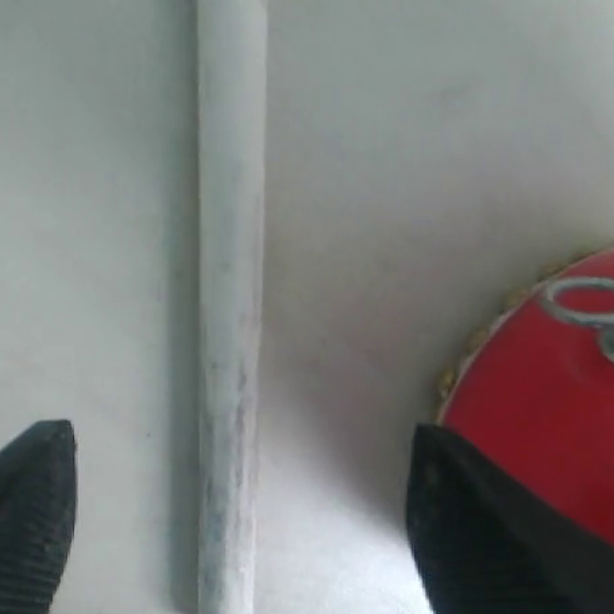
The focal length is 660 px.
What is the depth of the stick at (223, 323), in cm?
14.8
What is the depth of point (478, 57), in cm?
16.1
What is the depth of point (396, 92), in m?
0.155
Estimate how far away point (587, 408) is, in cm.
13.2
